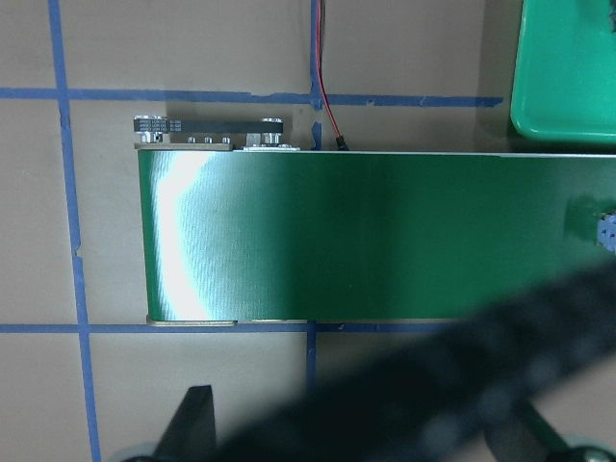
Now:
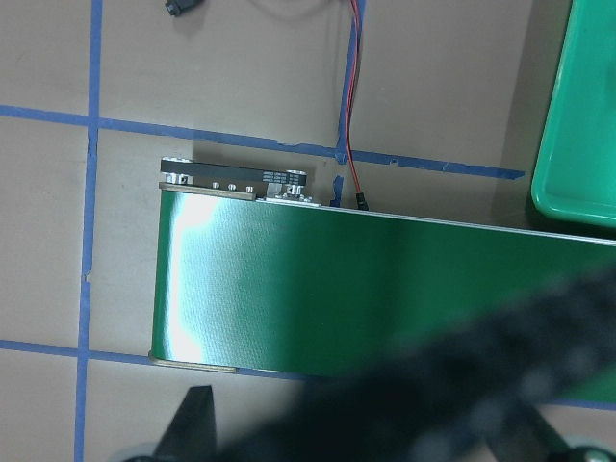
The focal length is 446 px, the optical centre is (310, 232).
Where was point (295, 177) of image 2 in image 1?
[271, 125]
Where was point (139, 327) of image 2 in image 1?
[136, 297]
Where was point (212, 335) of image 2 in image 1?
[207, 291]
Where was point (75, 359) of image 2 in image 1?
[76, 335]
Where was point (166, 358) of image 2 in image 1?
[163, 319]
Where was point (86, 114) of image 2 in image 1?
[54, 86]
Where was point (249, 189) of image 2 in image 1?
[226, 140]
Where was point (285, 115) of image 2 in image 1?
[255, 65]
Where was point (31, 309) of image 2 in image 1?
[26, 291]
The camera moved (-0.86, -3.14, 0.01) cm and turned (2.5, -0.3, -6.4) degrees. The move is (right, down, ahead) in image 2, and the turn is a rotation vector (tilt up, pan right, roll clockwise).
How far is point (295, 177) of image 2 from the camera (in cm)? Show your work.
In image 1: (271, 125)
Lens distortion: small
Without the rotation = (271, 125) rotated by (-2.5, 0.3, 6.4) degrees = (285, 142)
Parallax in y = 142 - 177 = -35 px
Pixels from centre = 142 - 232 = -90 px
Depth = (focal length × move down - pixels from centre × move ahead) / parallax = (446 × (-3.14) - (-90) × 0.01) / (-35) = (-1400.44 - (-0.9)) / (-35) = -1399.54 / (-35) = 40.0 cm
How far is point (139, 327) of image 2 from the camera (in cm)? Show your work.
In image 1: (136, 297)
Lens distortion: small
Without the rotation = (136, 297) rotated by (-2.5, 0.3, 6.4) degrees = (130, 297)
Parallax in y = 297 - 327 = -30 px
Pixels from centre = 297 - 232 = 65 px
Depth = (focal length × move down - pixels from centre × move ahead) / parallax = (446 × (-3.14) - 65 × 0.01) / (-30) = (-1400.44 - 0.65) / (-30) = -1401.09 / (-30) = 46.7 cm
